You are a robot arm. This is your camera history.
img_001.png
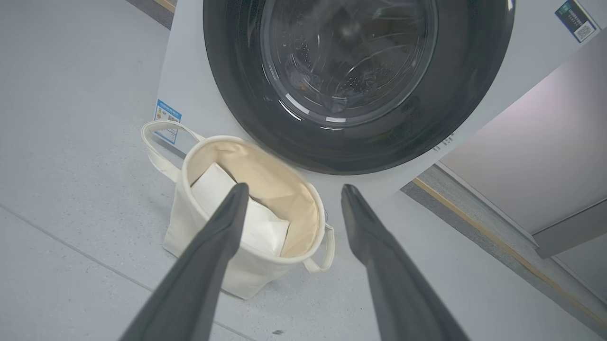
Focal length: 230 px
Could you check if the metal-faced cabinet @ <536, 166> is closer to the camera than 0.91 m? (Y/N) N
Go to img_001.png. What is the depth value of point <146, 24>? about 1.032 m
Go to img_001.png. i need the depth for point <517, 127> about 1.288 m
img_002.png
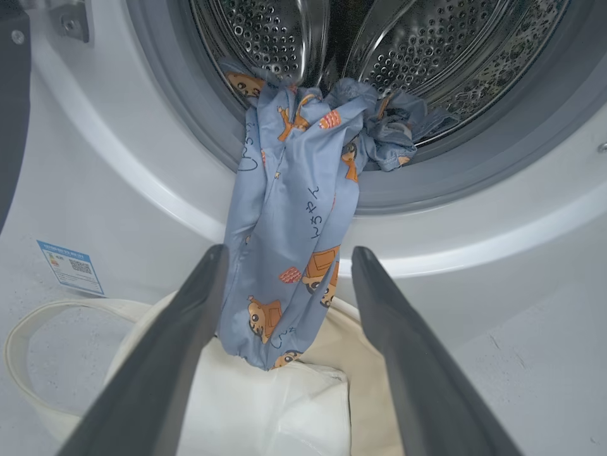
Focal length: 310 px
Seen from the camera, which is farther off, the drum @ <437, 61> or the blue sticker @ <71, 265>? the drum
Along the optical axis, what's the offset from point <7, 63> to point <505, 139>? about 0.083 m
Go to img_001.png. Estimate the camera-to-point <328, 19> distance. about 0.415 m
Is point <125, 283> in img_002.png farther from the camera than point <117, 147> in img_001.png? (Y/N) N
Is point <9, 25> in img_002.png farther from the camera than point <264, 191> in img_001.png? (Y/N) N
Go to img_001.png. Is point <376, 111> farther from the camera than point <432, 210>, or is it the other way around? point <432, 210>
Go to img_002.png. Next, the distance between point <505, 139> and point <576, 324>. about 0.826 m
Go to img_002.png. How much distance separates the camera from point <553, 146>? about 0.237 m
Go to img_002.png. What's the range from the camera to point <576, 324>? about 0.785 m
